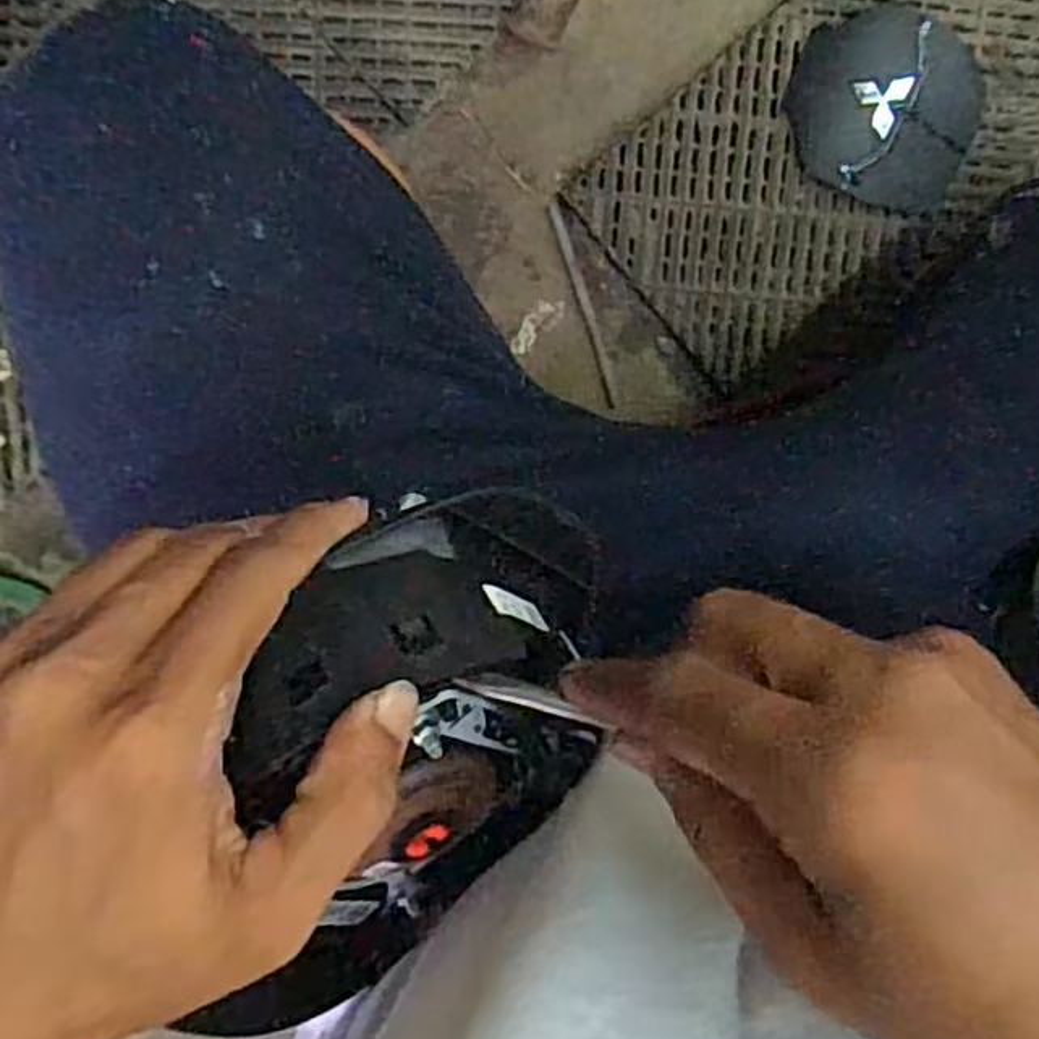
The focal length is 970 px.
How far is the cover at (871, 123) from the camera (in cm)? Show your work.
Edges: (887, 2), (887, 213)
Real span ≈ 14.9 cm
Apparent span = 213 - 2 = 211 px
Distance = focal length · real span / apparent span = 970 · 14.9 / 211 = 68.5 cm
